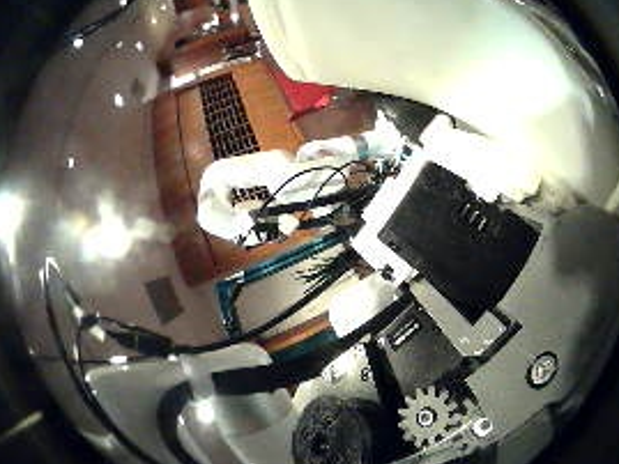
The spot at pixel [288, 171] and the spot at pixel [194, 219]: which of them is farther from the lens?
Options: the spot at pixel [288, 171] | the spot at pixel [194, 219]
the spot at pixel [194, 219]
How far are the spot at pixel [279, 297] and the spot at pixel [288, 171] from each other?
Options: 3.25 meters | 1.67 meters
3.25 meters
Measure the spot at pixel [203, 276] to the spot at pixel [169, 182], straight line.
Options: 4.06 meters | 1.85 meters
1.85 meters
Tell me the distance between the spot at pixel [256, 157] and the spot at pixel [233, 86].
Options: 9.36 meters | 4.36 meters | 0.95 meters | 2.04 meters
4.36 meters
I'm trying to tell which is farther from the camera, the spot at pixel [169, 182] or the spot at pixel [256, 157].
Options: the spot at pixel [256, 157] | the spot at pixel [169, 182]
the spot at pixel [169, 182]
